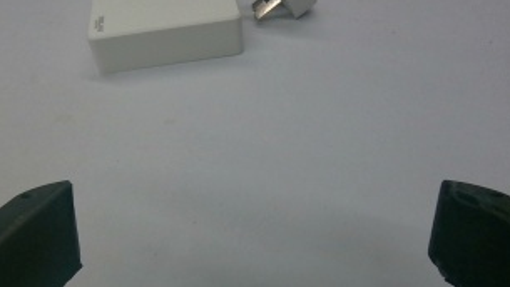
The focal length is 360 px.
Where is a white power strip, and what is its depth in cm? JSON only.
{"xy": [166, 17], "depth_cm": 20.4}
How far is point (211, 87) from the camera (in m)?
0.202
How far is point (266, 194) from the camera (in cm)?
15.9
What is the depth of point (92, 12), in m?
0.212
